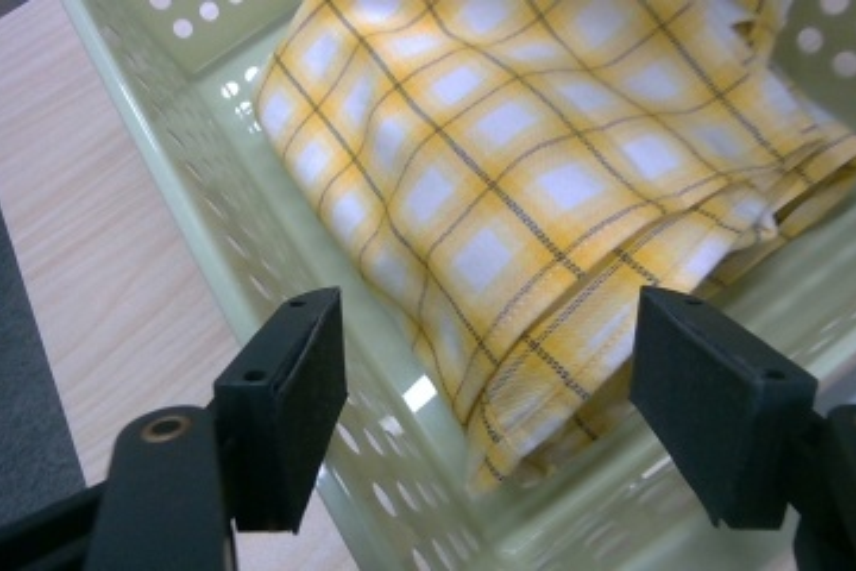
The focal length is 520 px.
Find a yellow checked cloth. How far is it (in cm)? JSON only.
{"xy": [548, 155], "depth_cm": 13.8}
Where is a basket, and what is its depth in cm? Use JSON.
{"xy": [602, 510], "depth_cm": 15.3}
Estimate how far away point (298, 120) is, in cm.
19.6
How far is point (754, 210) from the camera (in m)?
0.14
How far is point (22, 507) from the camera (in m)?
0.94
